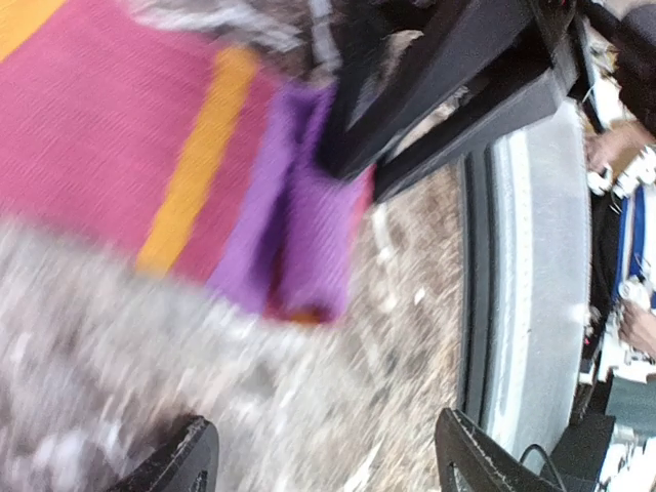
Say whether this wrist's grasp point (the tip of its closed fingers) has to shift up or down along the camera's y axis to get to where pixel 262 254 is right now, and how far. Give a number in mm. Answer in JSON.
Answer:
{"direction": "up", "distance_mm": 52}

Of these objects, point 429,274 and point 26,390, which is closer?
point 26,390

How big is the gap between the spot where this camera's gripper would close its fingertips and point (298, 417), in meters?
0.029

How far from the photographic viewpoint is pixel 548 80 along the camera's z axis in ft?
0.277

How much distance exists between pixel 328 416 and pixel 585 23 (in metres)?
0.178

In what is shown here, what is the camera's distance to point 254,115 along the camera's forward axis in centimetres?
9.7

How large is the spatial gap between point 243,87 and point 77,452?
0.115 m

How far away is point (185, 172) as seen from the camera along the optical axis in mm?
85

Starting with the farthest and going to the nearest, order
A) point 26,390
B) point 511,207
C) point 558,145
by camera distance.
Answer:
1. point 558,145
2. point 511,207
3. point 26,390

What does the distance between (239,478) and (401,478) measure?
0.338 ft

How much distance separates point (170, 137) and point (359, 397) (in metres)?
0.119

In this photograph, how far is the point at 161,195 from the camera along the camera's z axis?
0.269 feet

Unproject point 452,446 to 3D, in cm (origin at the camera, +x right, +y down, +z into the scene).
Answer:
(3.4, 5.2, 7.7)

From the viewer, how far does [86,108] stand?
68 millimetres

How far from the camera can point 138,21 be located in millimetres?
77

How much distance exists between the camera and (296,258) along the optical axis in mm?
92

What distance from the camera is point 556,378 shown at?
364 mm

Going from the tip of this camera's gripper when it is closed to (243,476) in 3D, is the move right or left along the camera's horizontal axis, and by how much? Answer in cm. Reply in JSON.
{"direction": "left", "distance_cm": 2.9}

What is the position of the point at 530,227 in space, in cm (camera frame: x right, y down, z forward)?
(17.9, -1.7, 26.2)

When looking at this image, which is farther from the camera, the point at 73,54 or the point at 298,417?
the point at 298,417

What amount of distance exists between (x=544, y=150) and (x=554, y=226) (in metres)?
0.081

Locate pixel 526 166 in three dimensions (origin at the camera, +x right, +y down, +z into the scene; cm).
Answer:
(17.6, -6.9, 26.0)

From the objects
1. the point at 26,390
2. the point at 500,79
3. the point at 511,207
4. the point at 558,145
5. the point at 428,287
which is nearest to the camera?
the point at 26,390

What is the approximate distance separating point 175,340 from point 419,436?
14.4 cm

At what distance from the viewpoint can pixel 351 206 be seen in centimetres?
10.2

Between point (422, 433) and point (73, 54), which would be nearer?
point (73, 54)

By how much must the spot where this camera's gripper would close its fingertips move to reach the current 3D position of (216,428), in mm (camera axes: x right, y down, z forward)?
(-35, 3, 6)
